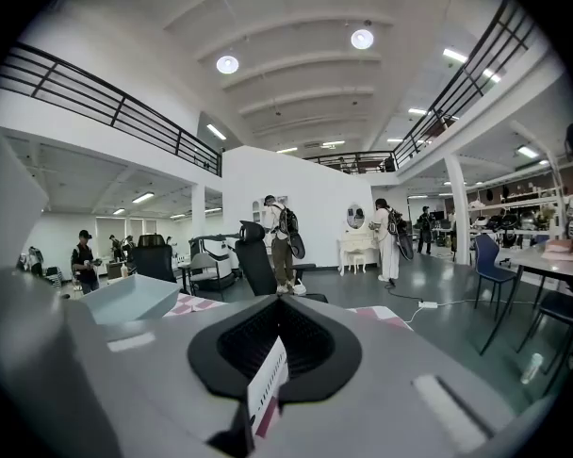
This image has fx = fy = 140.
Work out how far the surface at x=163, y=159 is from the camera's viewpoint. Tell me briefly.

I'd estimate 7.1ft.

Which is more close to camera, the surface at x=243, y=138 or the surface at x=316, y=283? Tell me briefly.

The surface at x=316, y=283 is closer to the camera.

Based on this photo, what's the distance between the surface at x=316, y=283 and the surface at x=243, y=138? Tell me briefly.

I get 22.2ft.

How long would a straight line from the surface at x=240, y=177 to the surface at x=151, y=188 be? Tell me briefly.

About 9.5ft, straight-line.

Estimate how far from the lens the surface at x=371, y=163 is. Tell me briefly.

16.2ft.

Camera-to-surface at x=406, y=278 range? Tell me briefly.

Estimated at 7.2ft.

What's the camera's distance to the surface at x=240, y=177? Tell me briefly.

It's about 12.9ft away.

